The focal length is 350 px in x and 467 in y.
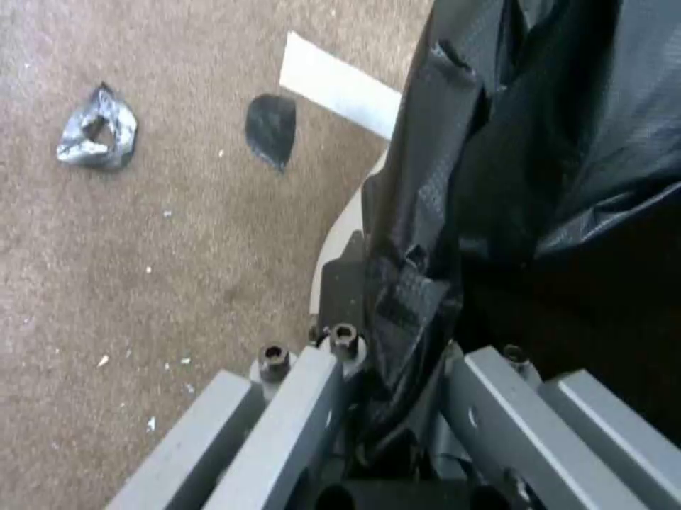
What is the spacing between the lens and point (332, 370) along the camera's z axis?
0.087 metres

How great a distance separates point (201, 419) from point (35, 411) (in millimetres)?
274

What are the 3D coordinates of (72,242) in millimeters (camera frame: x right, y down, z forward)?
(-220, -9, 281)

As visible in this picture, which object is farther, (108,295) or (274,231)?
(274,231)

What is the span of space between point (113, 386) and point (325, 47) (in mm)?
331

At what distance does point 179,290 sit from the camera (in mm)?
307

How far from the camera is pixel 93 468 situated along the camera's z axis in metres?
0.266

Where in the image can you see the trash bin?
[338, 234]

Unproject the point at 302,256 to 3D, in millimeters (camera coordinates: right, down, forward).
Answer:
(-38, -1, 353)

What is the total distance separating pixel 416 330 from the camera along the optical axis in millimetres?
88

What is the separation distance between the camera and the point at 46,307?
0.883 feet

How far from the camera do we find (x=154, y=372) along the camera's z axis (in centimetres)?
29.0

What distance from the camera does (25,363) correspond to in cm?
25.9

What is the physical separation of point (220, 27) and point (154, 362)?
0.833 ft

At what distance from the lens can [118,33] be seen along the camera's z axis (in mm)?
315

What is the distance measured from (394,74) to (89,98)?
32.1cm

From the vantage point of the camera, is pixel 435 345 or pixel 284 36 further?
pixel 284 36

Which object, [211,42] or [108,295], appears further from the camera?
[211,42]
